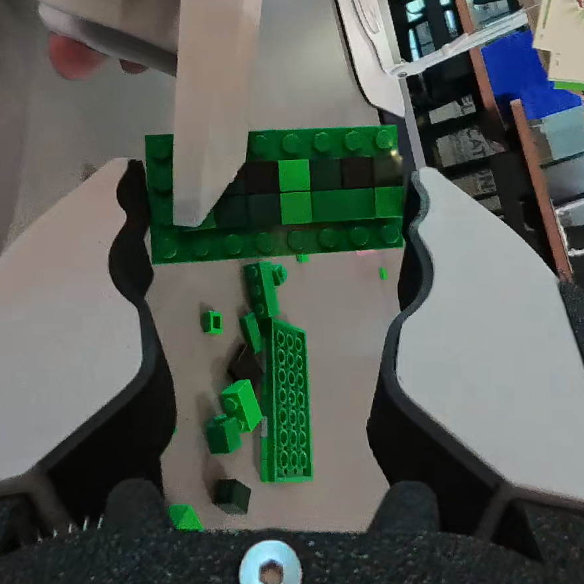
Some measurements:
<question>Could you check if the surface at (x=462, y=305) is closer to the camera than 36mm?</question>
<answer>No</answer>
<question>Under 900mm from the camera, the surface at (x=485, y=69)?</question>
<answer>No</answer>
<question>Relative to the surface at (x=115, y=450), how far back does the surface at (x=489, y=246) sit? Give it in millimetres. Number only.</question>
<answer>27</answer>
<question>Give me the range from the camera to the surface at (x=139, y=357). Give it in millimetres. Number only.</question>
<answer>77</answer>
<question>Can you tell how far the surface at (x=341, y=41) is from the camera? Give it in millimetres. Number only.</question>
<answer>438</answer>
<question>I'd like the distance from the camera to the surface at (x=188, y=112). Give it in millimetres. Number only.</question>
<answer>106</answer>
